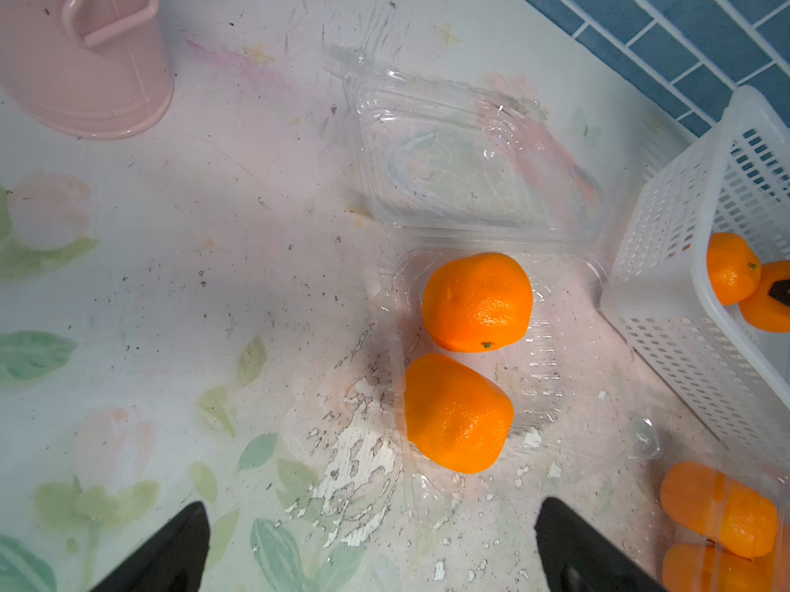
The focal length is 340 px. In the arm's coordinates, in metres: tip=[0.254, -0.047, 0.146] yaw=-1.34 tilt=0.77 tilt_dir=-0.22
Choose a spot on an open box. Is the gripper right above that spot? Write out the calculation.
Open box: pixel (574, 386)
Spot straight below the gripper: (291, 439)
Offset right in the image ~ 0.262 m
Offset up in the image ~ 0.031 m
Image right, in the arm's axes = (cos(yaw), sin(yaw)) = (cos(-1.34), sin(-1.34)) = (0.229, -0.973)
Image up, in the arm's axes = (-sin(yaw), cos(yaw)) = (0.973, 0.229)
Move = offset right * image right + offset up * image up = 0.262 * (0.229, -0.973) + 0.031 * (0.973, 0.229) = (0.090, -0.248) m
Target = tip + move = (0.254, -0.047) + (0.090, -0.248) = (0.344, -0.295) m
Length of the move = sqrt(0.090**2 + (-0.248)**2) = 0.264 m
Lined up (within 0.02 m)? 0.264 >= 0.02, so no
